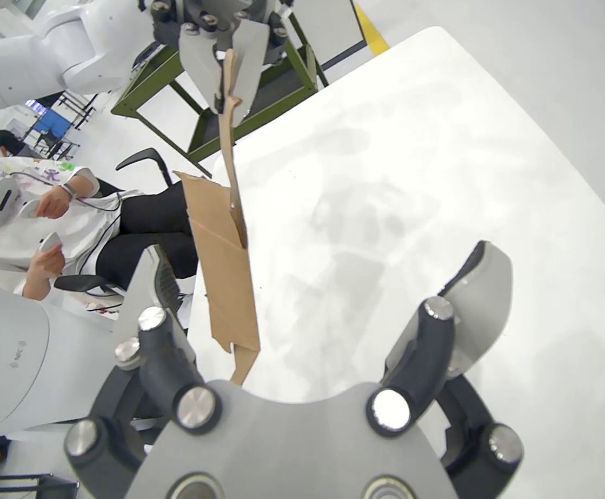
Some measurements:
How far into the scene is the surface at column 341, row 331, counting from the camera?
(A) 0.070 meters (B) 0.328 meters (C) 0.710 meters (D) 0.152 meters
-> B
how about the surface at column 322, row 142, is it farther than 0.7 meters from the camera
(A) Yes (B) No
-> B
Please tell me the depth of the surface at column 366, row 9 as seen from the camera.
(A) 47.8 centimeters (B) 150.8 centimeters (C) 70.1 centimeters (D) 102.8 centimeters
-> B
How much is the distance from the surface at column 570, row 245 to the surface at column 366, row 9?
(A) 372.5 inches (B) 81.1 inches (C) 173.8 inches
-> B
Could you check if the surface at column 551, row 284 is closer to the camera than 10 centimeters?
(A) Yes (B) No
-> B
